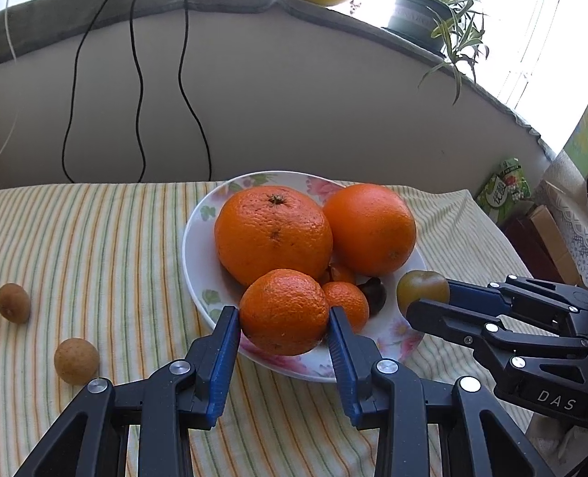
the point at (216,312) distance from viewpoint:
0.140 m
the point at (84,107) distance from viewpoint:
0.263 m
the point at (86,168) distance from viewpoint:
0.325 m
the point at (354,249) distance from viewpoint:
0.177 m
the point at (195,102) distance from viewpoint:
0.338 m
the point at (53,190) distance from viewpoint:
0.190 m
